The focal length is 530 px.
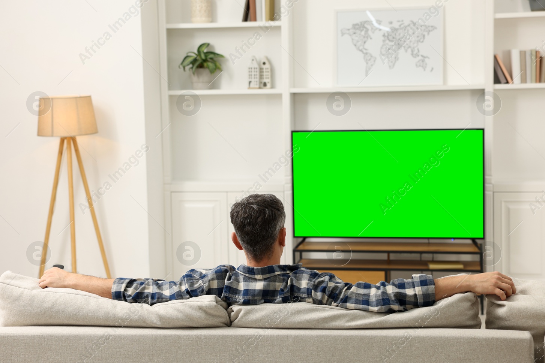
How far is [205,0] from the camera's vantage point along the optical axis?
3851 mm

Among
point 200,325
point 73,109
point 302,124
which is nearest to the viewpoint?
point 200,325

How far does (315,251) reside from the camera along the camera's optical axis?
3.64 metres

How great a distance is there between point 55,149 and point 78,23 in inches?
34.5

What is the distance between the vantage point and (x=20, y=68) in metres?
3.63

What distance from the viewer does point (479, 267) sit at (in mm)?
3545

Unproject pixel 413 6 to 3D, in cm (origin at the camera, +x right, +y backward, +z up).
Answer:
(99, -375, 123)

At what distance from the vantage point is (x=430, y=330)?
1316 millimetres

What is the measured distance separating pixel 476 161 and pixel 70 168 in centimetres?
266

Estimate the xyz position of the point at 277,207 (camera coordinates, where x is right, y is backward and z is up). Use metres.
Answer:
(0.01, -1.67, -0.08)

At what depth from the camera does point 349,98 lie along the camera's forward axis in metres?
3.87

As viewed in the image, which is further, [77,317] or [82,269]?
[82,269]

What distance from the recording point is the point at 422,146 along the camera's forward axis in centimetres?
352

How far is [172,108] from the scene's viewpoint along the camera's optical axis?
4048 millimetres

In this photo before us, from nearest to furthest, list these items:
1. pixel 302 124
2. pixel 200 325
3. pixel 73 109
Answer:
pixel 200 325 → pixel 73 109 → pixel 302 124

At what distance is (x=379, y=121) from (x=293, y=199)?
87 centimetres

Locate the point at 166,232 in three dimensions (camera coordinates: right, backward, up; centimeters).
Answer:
(-79, -394, -38)

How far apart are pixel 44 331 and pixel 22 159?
2641mm

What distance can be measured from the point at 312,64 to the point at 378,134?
0.78m

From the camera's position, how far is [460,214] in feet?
11.6

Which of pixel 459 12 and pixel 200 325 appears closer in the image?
pixel 200 325

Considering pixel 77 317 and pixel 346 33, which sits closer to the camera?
pixel 77 317

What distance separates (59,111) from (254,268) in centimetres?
234
